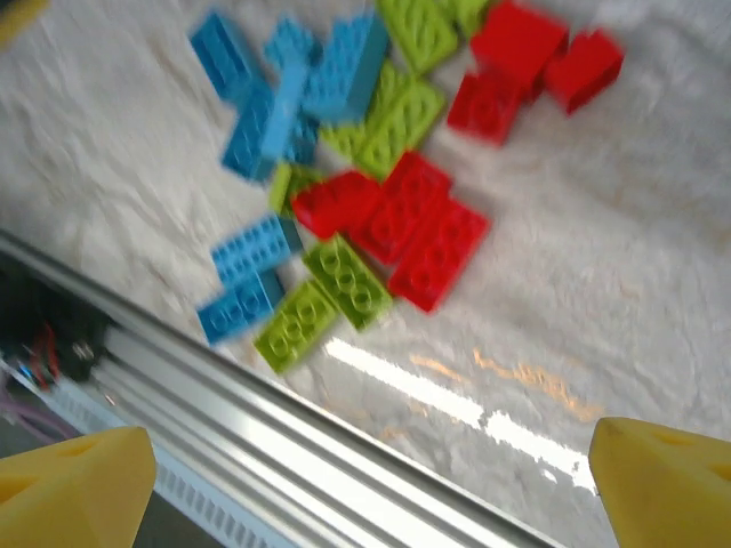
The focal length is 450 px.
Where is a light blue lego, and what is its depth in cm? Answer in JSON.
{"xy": [267, 242], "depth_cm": 30.6}
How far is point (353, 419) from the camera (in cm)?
30.4
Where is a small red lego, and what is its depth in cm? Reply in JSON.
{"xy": [577, 77], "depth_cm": 21.6}
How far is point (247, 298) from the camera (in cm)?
31.2
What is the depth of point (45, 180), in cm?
43.4
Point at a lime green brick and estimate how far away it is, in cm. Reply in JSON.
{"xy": [354, 288], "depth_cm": 28.0}
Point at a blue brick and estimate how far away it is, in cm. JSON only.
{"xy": [249, 301], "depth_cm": 31.3}
